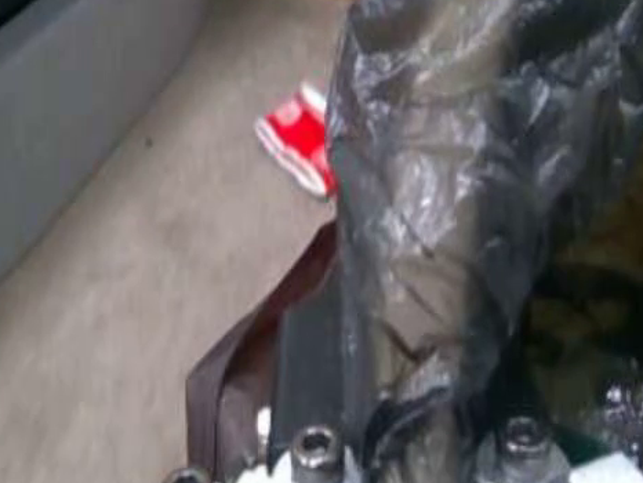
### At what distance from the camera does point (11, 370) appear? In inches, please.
Measured from the camera, point (11, 370) is 26.2 in away.

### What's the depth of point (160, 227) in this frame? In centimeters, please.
Point (160, 227) has a depth from the camera of 82.5 cm.

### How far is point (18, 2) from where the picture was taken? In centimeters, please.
The distance between the lens and point (18, 2) is 72.3 cm.

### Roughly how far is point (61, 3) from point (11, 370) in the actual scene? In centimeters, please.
A straight line from point (61, 3) to point (11, 370) would be 31.5 cm long.

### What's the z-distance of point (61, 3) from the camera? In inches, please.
Point (61, 3) appears at a camera distance of 30.1 in.

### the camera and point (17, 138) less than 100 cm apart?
Yes.

